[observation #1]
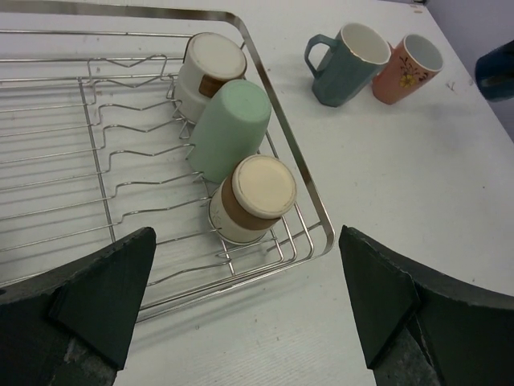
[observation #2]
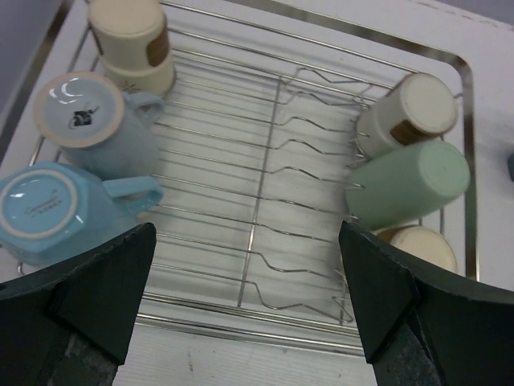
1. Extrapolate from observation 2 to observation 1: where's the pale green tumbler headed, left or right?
left
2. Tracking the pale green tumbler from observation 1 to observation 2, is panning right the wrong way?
no
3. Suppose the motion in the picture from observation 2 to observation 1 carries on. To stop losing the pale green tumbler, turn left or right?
left
